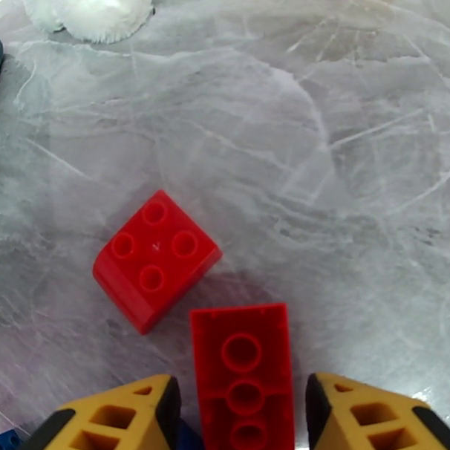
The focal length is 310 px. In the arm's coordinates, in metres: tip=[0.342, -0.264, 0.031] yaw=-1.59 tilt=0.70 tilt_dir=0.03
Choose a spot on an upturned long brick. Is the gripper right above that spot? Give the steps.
Upturned long brick: pixel (240, 334)
Where the gripper would land: (252, 383)
Error right in the picture ≈ -0.004 m
Error up in the picture ≈ 0.017 m
Picture right, in the arm's axes = (cos(yaw), sin(yaw)) = (cos(-1.59), sin(-1.59)) = (-0.019, -1.000)
Picture up, in the arm's axes = (-sin(yaw), cos(yaw)) = (1.000, -0.019)
Move = error right · picture right + error up · picture up = -0.004 · (-0.019, -1.000) + 0.017 · (1.000, -0.019) = (0.017, 0.004) m
Target = tip + move = (0.342, -0.264) + (0.017, 0.004) = (0.359, -0.260) m
Length of the move = √(0.017² + 0.004²) = 0.017 m
Lined up (within 0.02 m)? 0.017 < 0.02, so yes
